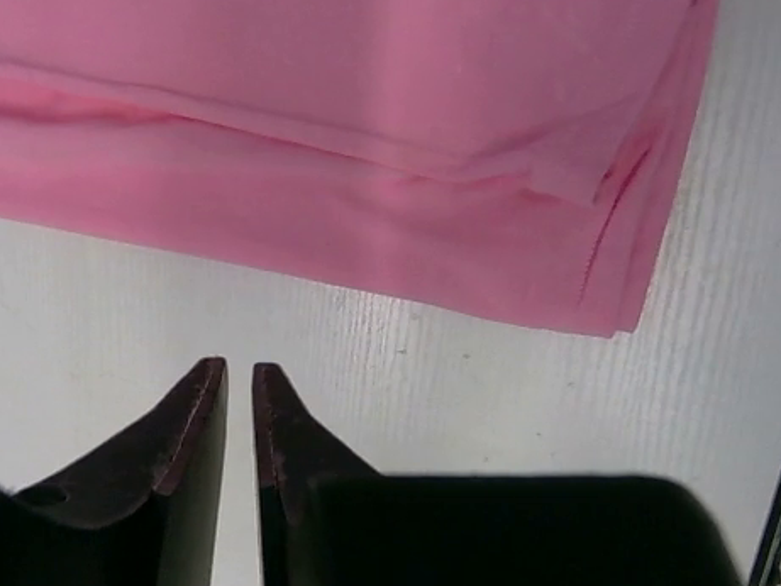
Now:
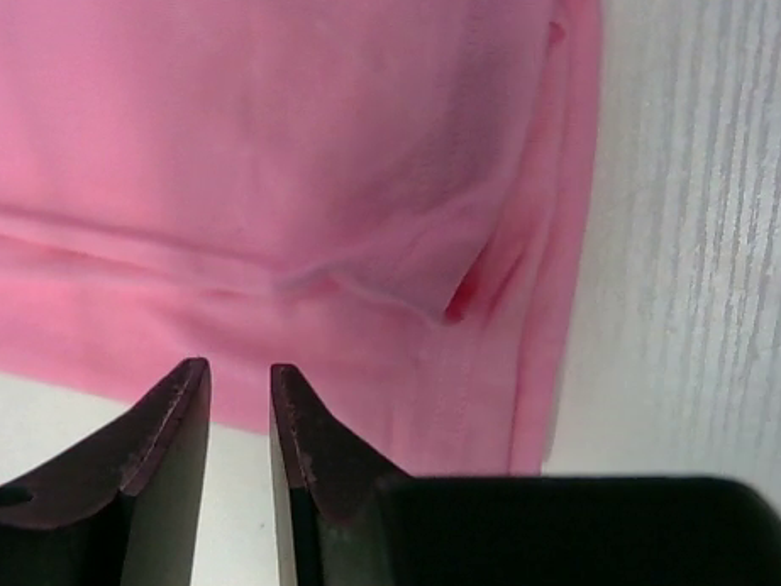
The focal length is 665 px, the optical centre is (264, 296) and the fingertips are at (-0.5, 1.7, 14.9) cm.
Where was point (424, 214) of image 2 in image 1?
[581, 119]
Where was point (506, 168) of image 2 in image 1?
[647, 88]
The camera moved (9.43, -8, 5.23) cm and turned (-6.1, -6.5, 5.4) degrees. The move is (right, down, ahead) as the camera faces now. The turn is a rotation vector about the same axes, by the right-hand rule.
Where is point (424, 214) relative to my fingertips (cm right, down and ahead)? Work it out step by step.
Match in image 1: (581, 119)
Lens distortion: small
With the camera's turn undone = (581, 119) rotated by (6.1, 6.5, -5.4) degrees = (670, -10)
Disparity in x = 670 − 424 = 246 px
Pixels from centre = 670 − 264 = 406 px
Depth = (focal length × move right − pixels from centre × move ahead) ÷ disparity = (665 × 9.43 − 406 × 5.23) ÷ 246 = (6270.95 − 2123.38) ÷ 246 = 4147.57 ÷ 246 = 16.9 cm
Right of the camera = (x − centre x) × depth ÷ focal length = (424 − 264) × 16.9 ÷ 665 = 4.1 cm
Down from the camera = (y − centre y) × depth ÷ focal length = (214 − 296) × 16.9 ÷ 665 = -2.1 cm
Offset = (right, down, depth) − fingertips = (4.1, -2.1, 16.9) − (-0.5, 1.7, 14.9) = (4.6, -3.8, 2.0) cm
Would closing now pinch that exact spot? no
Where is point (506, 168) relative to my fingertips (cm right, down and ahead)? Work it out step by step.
Match in image 1: (647, 88)
Lens distortion: small
With the camera's turn undone = (647, 88) rotated by (6.1, 6.5, -5.4) degrees = (748, -57)
Disparity in x = 748 − 506 = 242 px
Pixels from centre = 748 − 264 = 484 px
Depth = (focal length × move right − pixels from centre × move ahead) ÷ disparity = (665 × 9.43 − 484 × 5.23) ÷ 242 = (6270.95 − 2531.32) ÷ 242 = 3739.63 ÷ 242 = 15.5 cm
Right of the camera = (x − centre x) × depth ÷ focal length = (506 − 264) × 15.5 ÷ 665 = 5.6 cm
Down from the camera = (y − centre y) × depth ÷ focal length = (168 − 296) × 15.5 ÷ 665 = -3.0 cm
Offset = (right, down, depth) − fingertips = (5.6, -3.0, 15.5) − (-0.5, 1.7, 14.9) = (6.1, -4.7, 0.6) cm
Would closing now pinch that exact spot? no
